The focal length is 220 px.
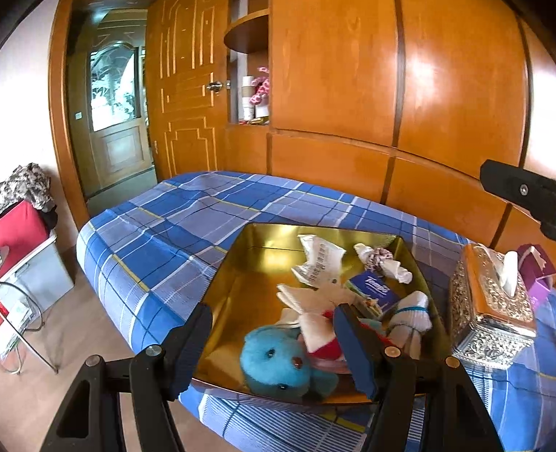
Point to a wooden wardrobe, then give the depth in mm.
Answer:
[383, 84], 449 mm

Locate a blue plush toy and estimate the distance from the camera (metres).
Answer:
[274,363], 0.160 metres

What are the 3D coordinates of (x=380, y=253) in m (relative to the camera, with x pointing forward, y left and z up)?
(0.322, -0.162, -0.041)

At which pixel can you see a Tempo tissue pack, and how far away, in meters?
(374, 293), 0.273 meters

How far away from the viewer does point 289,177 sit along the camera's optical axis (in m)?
0.74

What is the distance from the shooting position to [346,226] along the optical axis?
1.530 feet

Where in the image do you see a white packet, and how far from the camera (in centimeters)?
(319, 264), 30.7 centimeters

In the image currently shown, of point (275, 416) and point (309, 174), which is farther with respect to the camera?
point (309, 174)

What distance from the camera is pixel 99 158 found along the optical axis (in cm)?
235.2

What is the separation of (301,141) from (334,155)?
0.369 feet

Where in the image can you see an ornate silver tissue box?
(491,305)

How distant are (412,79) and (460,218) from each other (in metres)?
0.39

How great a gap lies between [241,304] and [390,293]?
0.688 feet

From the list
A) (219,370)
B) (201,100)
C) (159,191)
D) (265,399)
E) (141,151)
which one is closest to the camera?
(265,399)

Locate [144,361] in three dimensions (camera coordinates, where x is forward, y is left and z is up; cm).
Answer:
(5.8, 4.7, -4.7)

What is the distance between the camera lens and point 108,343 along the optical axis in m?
0.66

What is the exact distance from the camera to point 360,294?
274 millimetres

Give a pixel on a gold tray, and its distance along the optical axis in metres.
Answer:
(252,280), 0.337 metres

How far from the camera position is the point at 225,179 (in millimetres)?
737

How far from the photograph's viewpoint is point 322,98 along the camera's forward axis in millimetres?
557

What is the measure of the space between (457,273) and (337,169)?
456mm

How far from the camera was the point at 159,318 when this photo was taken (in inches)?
10.40

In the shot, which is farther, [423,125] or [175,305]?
[423,125]
